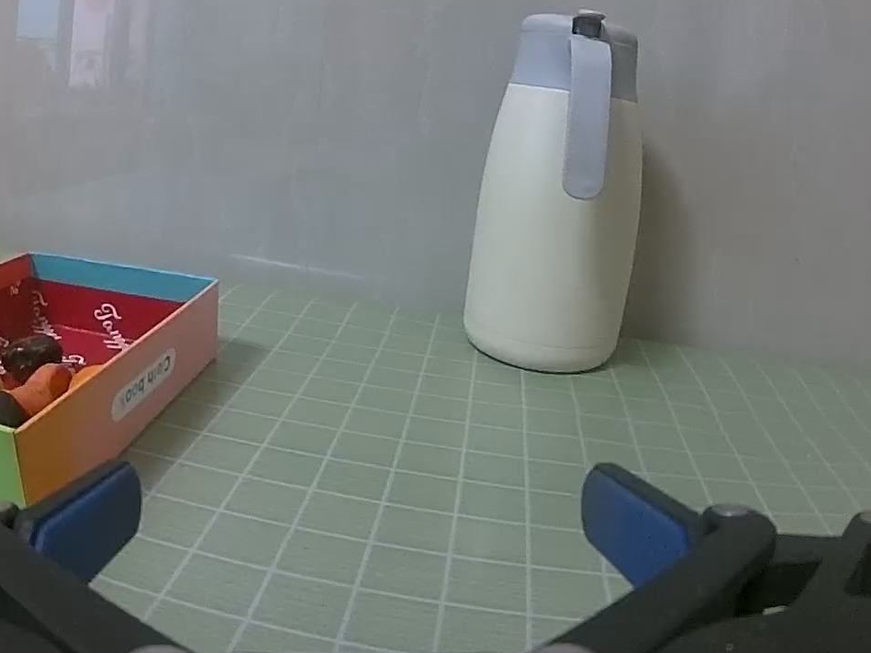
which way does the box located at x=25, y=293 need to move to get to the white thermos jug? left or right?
right
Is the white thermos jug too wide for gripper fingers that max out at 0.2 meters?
no
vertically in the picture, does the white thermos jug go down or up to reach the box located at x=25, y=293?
down
